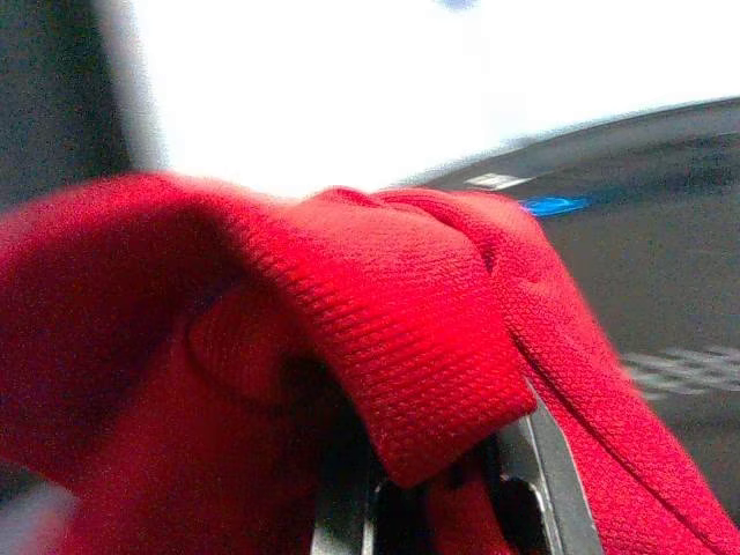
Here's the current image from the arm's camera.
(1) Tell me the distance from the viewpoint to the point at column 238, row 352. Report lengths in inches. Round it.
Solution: The camera is 3 inches from the point at column 238, row 352.
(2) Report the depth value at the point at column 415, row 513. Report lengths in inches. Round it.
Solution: It's 3 inches away.
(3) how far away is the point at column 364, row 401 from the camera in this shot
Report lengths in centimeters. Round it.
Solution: That's 6 centimeters.
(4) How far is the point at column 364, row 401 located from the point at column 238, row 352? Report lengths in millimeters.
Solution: The distance is about 21 millimeters.
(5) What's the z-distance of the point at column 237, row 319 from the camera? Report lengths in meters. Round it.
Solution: 0.07 meters, roughly.
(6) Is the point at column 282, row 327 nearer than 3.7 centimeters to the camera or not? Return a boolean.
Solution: False
